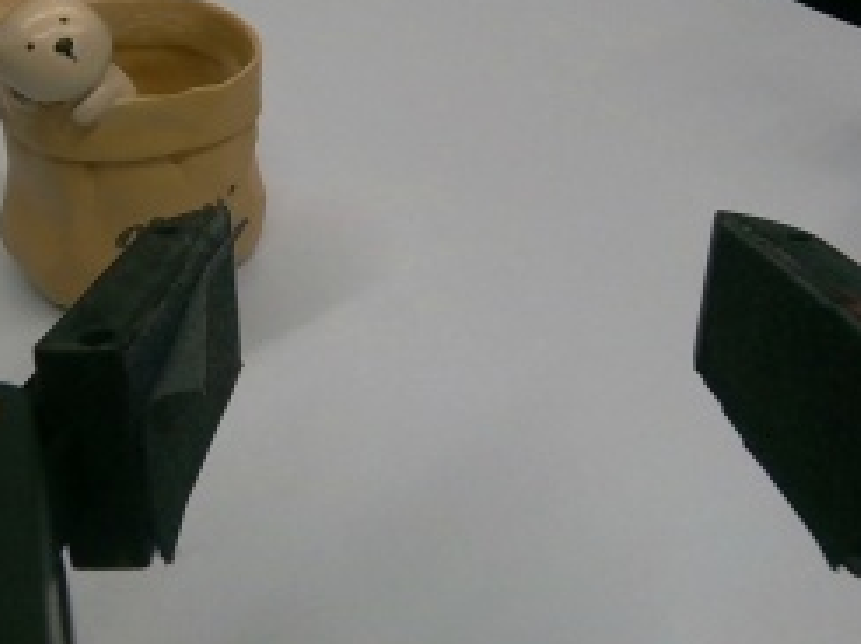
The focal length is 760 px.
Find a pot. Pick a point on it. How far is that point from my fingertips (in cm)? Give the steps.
Where the fingertips would meet: pixel (460, 278), depth ≈ 11.4 cm
Pot: pixel (131, 152), depth ≈ 21.0 cm
Ahead = object depth - fingertip depth = 21.0 - 11.4 = 9.6 cm
Right of the fingertips ≈ -8.3 cm
Down from the fingertips ≈ -2.9 cm
Total distance = sqrt(ahead^2 + right^2 + down^2) = sqrt(9.6^2 + (-8.3)^2 + (-2.9)^2) = 13.0 cm
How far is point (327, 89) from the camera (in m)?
0.376
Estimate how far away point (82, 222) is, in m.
0.219
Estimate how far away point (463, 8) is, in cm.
47.1
